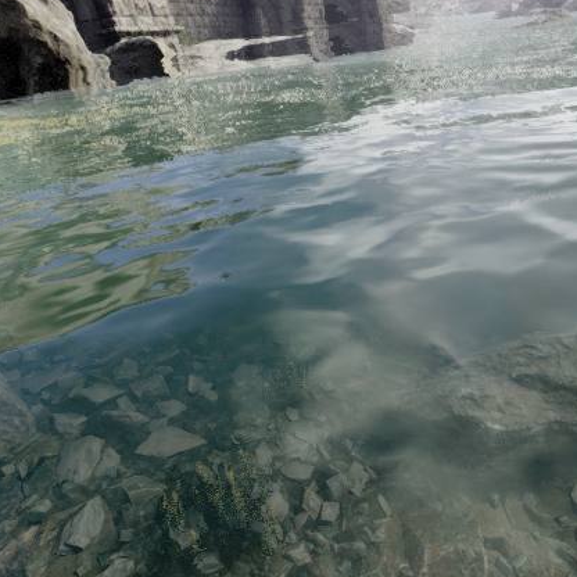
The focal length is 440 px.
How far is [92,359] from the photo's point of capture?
2555 millimetres

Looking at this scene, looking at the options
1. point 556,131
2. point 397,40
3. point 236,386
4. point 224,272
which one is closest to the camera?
point 236,386

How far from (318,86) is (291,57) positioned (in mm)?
746

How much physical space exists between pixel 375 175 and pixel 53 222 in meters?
3.32

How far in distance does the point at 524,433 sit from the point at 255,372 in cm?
129

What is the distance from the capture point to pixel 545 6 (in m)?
28.0

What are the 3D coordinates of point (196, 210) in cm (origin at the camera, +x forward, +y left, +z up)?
(439, 87, 76)

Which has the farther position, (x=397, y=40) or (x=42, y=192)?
(x=397, y=40)

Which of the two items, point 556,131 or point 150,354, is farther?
point 556,131

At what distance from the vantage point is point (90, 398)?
2.24 metres

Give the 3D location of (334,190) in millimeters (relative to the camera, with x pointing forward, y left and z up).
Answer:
(4753, -518, 1055)

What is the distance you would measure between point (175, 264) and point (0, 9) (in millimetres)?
5536

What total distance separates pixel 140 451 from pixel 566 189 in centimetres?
469

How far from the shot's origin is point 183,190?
4.83m

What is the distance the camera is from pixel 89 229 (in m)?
3.83

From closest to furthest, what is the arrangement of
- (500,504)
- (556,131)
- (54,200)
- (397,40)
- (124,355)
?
(500,504) < (124,355) < (54,200) < (556,131) < (397,40)

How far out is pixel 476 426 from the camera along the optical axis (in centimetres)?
164

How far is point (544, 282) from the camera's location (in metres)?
2.94

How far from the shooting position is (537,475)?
1.70 metres

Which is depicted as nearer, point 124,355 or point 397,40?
point 124,355

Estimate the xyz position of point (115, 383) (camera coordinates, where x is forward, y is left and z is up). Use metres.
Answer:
(2.32, 0.86, -0.48)

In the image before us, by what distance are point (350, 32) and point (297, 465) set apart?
1071 inches

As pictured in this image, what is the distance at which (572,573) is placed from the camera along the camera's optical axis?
137 cm
